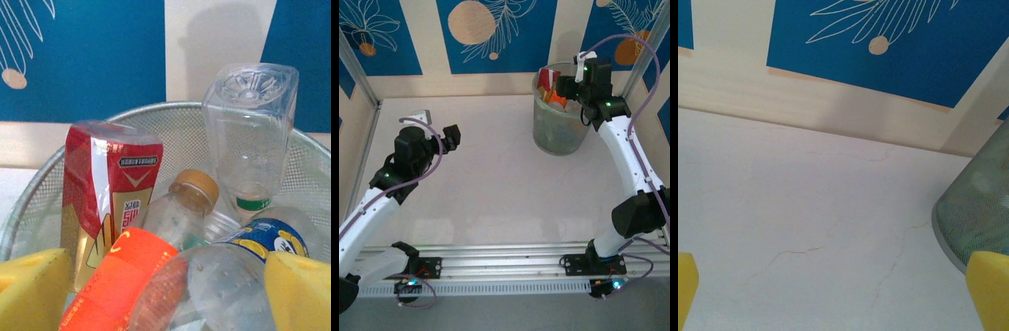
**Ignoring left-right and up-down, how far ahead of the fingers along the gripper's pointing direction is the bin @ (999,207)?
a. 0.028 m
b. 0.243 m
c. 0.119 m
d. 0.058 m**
b. 0.243 m

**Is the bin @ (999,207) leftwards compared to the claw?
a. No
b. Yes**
a. No

